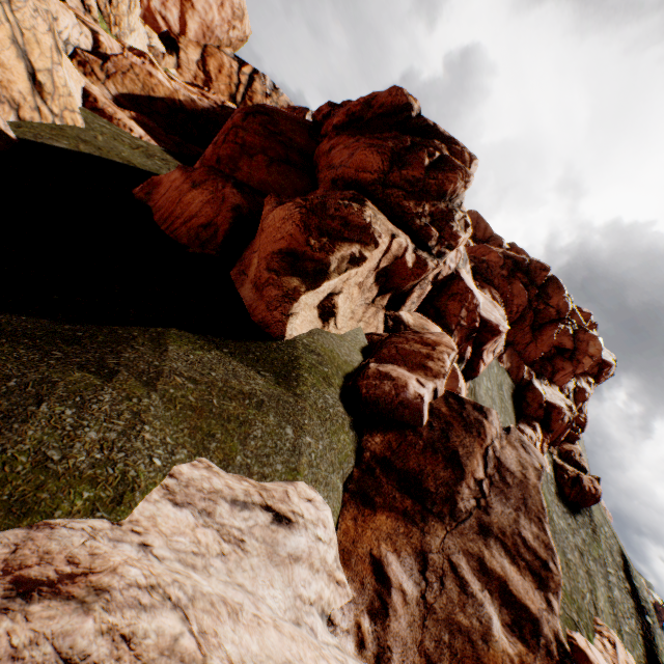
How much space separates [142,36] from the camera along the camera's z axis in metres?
39.6

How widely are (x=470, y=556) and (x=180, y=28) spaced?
66820 millimetres

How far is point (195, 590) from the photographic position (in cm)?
214

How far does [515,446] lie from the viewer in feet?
20.3

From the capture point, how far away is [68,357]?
381 cm

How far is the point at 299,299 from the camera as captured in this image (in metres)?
6.01

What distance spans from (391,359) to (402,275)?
3.07 meters

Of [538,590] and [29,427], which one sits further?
[538,590]

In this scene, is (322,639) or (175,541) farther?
(322,639)

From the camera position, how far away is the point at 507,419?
126 feet

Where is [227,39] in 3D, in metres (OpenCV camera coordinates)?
(-16.25, -45.52, 51.75)

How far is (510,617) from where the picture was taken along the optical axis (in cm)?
387

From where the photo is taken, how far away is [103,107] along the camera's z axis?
75.7 feet

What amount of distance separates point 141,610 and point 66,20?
121 ft

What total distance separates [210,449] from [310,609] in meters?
1.72

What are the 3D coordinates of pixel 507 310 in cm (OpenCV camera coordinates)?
(2140, -259, 4041)

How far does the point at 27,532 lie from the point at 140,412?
1256mm

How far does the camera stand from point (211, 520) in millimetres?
2873

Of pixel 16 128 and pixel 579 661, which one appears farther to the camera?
pixel 579 661

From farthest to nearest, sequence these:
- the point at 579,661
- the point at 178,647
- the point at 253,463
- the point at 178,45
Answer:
the point at 178,45
the point at 579,661
the point at 253,463
the point at 178,647

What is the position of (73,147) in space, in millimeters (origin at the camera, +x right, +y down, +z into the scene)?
(-12889, -9170, 16531)

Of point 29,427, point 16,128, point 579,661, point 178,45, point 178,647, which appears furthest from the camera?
point 178,45

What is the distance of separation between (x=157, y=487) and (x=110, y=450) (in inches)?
20.4
